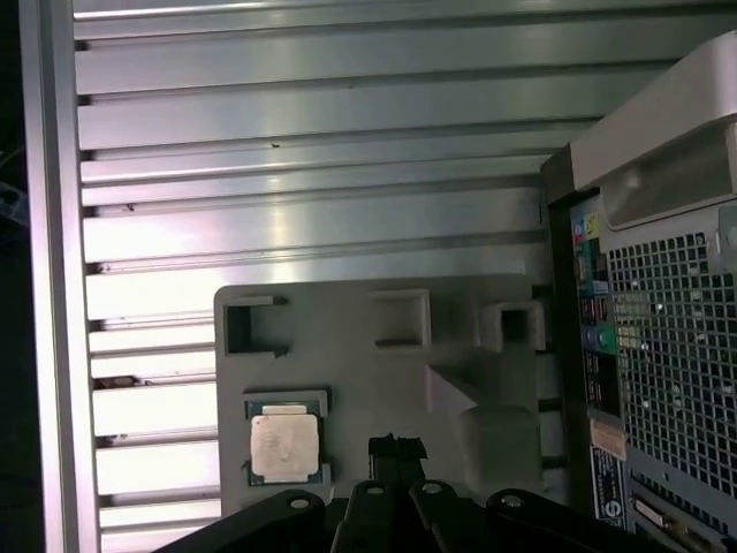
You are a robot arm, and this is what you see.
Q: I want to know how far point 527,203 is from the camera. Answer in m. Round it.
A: It's 0.32 m away.
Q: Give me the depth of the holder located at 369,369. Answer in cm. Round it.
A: The camera is 31 cm from the holder located at 369,369.
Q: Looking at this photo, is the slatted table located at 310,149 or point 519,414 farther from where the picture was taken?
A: My answer is the slatted table located at 310,149.
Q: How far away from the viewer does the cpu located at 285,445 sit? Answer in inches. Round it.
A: Approximately 11 in.
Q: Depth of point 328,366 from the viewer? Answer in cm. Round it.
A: 31 cm.
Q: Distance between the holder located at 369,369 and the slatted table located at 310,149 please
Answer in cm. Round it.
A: Somewhere around 16 cm.
